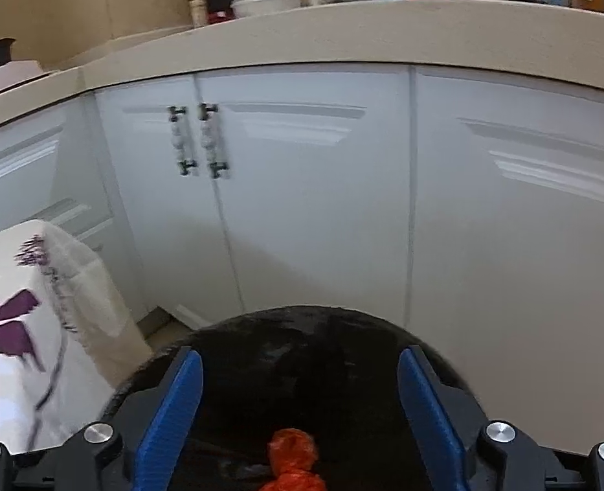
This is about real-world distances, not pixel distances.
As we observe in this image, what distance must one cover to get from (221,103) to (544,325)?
1.660 feet

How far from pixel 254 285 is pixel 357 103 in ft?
1.313

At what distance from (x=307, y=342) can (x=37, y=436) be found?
0.227m

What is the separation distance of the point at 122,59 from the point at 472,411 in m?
0.748

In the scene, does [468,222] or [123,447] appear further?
[468,222]

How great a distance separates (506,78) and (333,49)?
6.80 inches

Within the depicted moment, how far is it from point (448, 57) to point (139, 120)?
0.594m

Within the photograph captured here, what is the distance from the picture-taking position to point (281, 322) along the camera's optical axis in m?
0.333

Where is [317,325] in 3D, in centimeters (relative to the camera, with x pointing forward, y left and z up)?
(33.0, -1.3, -6.7)

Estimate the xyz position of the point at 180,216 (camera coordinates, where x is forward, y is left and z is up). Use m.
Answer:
(0.758, 0.238, 0.058)

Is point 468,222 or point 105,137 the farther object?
point 105,137

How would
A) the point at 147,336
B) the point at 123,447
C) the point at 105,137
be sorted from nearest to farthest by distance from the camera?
the point at 123,447, the point at 105,137, the point at 147,336

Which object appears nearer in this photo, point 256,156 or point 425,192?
point 425,192

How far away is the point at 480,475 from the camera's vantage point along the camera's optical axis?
66 mm

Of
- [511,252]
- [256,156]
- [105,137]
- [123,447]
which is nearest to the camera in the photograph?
[123,447]

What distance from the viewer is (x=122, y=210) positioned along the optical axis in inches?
36.65

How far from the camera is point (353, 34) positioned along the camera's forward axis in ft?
1.133

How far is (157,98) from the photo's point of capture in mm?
629

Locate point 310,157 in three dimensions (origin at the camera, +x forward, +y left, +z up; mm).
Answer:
(490, -10, 109)

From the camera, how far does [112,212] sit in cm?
91.0

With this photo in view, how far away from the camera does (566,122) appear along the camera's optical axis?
276 millimetres

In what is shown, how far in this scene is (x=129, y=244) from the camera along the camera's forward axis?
0.978 metres

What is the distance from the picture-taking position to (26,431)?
0.173 meters
